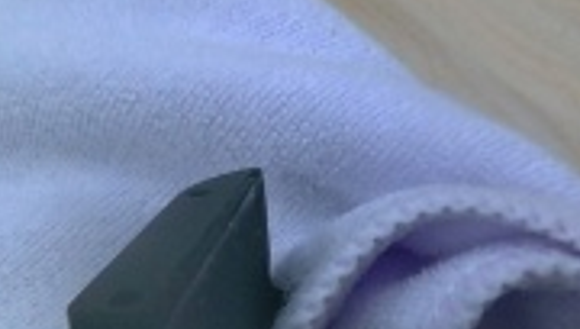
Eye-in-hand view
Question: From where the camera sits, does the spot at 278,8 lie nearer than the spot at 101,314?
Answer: nope

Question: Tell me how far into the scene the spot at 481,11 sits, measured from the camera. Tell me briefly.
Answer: It's roughly 158 mm from the lens.

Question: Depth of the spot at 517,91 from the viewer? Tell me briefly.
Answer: 143 mm from the camera.

